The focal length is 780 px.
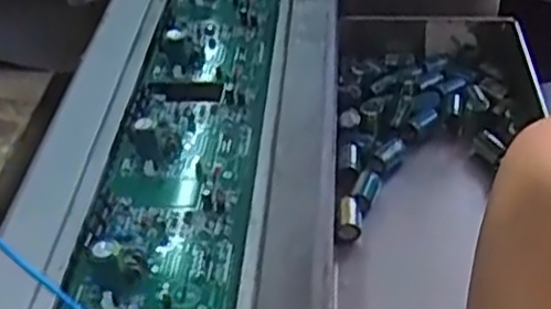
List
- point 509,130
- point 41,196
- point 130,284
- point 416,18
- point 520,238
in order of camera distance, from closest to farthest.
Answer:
point 520,238 → point 130,284 → point 41,196 → point 509,130 → point 416,18

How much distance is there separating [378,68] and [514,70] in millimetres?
113

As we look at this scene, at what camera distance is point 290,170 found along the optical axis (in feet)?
1.64

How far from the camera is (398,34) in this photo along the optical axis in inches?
25.70

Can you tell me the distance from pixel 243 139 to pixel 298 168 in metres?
0.06

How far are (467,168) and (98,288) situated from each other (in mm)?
294

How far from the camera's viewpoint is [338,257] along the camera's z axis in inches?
20.63

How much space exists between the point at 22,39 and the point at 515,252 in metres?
0.66

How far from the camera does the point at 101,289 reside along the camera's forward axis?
1.449 ft

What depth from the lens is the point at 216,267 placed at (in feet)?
1.49

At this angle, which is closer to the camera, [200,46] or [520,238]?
[520,238]

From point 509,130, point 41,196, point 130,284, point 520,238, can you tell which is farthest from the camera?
point 509,130

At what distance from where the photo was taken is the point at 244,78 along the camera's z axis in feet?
1.95

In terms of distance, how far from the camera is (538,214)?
1.103 ft

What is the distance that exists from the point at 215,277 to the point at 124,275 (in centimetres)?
5.2

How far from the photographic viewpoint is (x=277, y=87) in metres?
0.58

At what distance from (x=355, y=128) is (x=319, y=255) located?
171mm

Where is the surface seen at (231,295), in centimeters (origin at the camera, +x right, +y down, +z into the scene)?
(-2.5, 7.9, 44.1)

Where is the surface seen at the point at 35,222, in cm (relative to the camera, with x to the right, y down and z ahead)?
(-14.7, 4.2, 48.6)

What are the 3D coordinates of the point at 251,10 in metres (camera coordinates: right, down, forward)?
(-0.021, -0.124, 0.669)

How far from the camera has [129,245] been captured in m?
0.47

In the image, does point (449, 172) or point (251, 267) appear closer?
point (251, 267)

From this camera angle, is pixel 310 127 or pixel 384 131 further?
pixel 384 131
